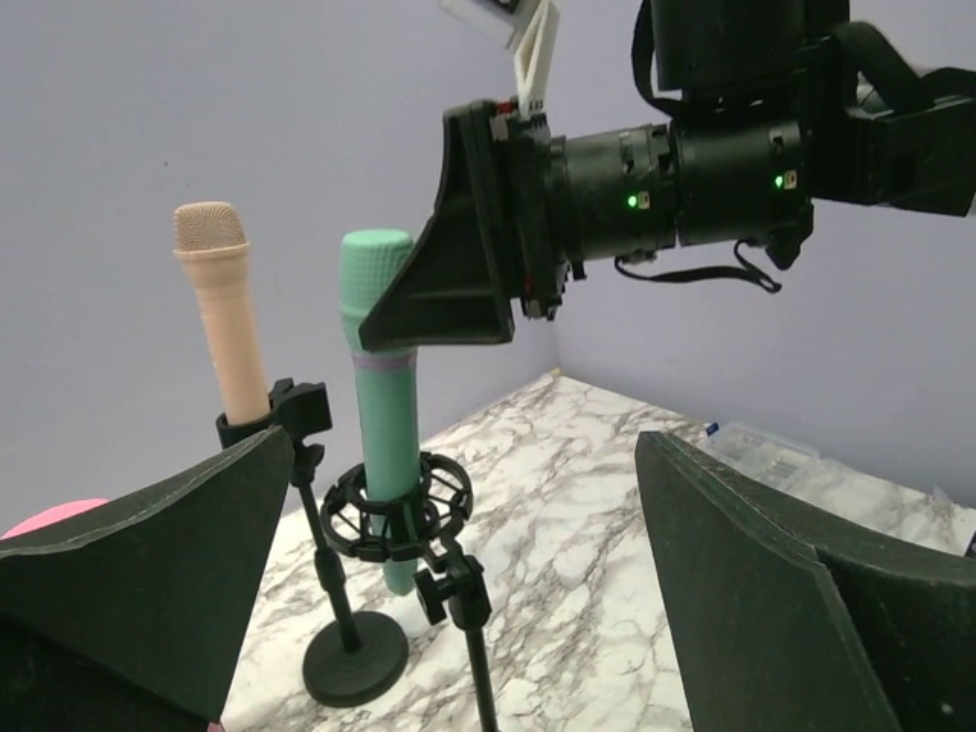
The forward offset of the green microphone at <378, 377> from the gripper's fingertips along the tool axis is 12.2 centimetres.
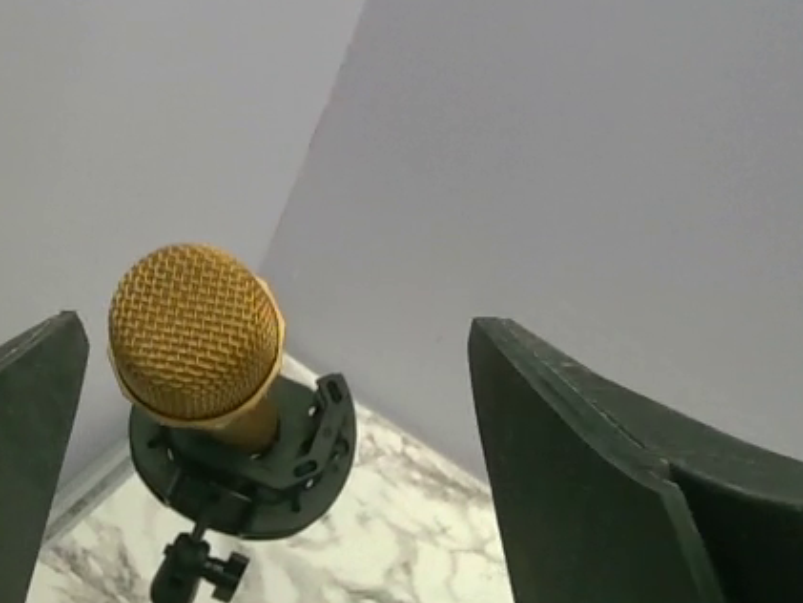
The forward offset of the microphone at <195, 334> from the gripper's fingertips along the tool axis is 2.1 centimetres.
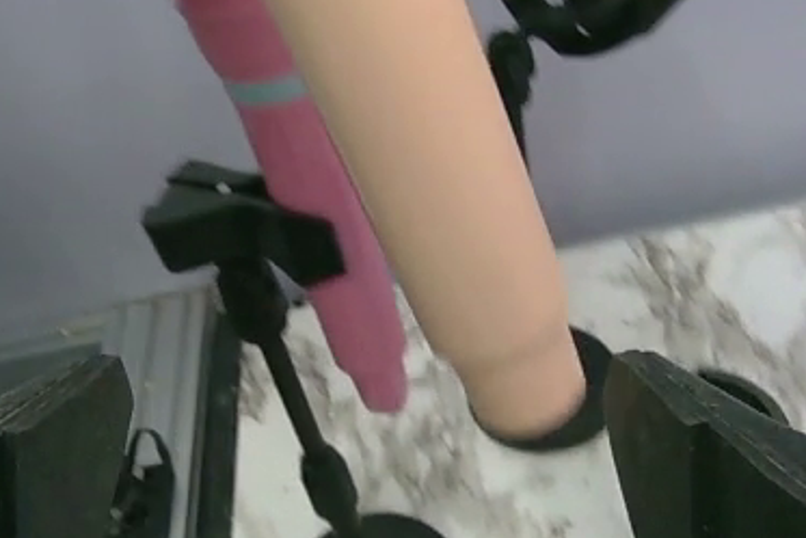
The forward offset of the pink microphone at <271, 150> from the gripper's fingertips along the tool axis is 12.5 centimetres.
